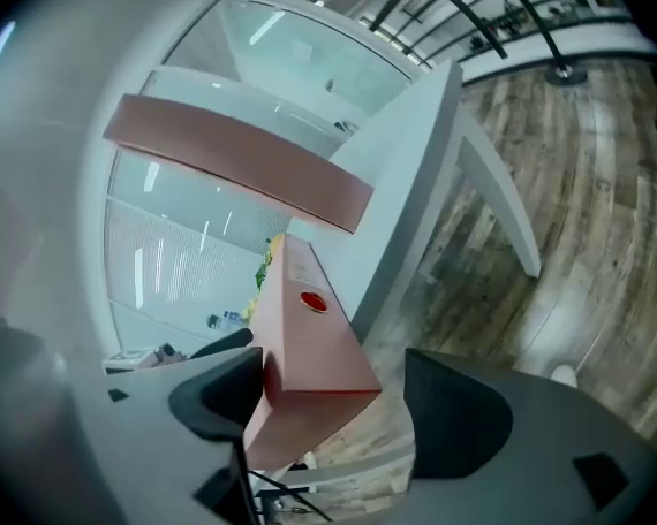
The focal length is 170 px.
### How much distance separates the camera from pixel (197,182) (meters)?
about 1.045 m

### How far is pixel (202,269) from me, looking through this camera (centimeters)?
about 128.3 cm

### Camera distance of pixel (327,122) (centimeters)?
about 109.7 cm

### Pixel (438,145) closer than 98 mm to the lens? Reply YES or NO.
NO

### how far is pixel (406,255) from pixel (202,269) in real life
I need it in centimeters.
about 161.3 cm

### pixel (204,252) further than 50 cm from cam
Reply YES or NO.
YES

